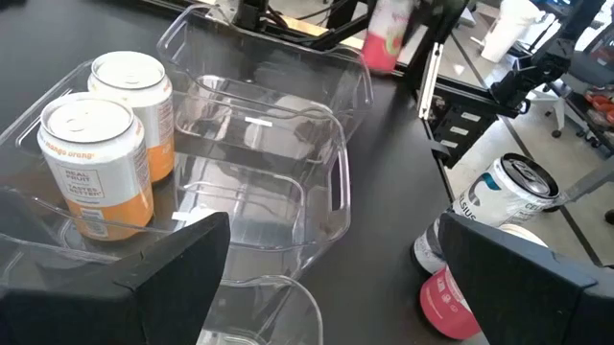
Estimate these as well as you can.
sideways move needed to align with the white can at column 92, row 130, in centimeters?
16.4 centimeters left
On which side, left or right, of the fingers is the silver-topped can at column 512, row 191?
Right
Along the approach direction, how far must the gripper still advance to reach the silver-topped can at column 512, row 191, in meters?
0.147 meters
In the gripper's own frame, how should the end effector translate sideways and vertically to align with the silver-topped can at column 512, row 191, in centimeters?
16.3 centimeters right and 4.7 centimeters down
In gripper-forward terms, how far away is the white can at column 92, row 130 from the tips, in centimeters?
11.8 centimeters
